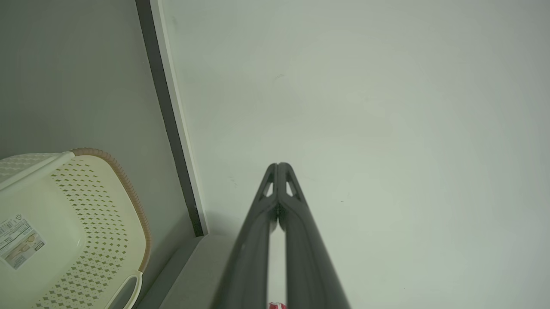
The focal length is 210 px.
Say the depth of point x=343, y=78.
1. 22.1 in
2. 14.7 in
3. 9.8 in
2
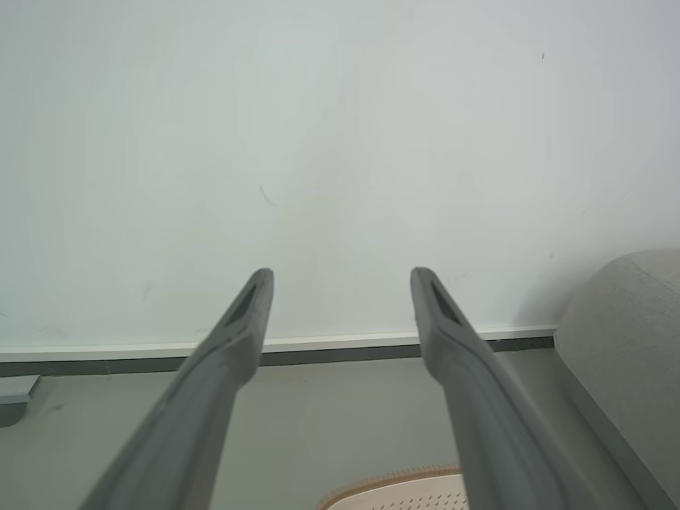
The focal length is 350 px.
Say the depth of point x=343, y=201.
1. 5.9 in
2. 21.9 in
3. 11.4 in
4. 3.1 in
2
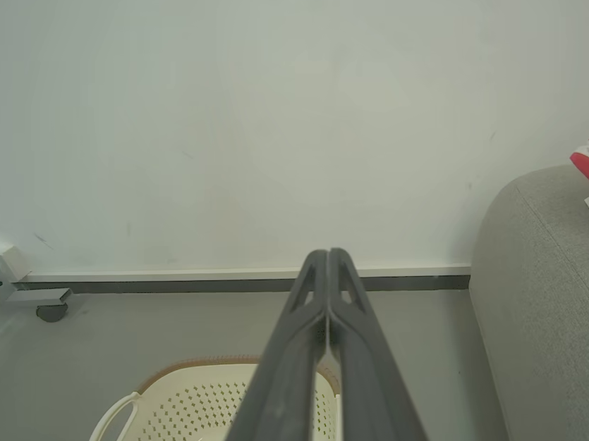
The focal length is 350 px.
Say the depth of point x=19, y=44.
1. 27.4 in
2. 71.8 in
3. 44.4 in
1
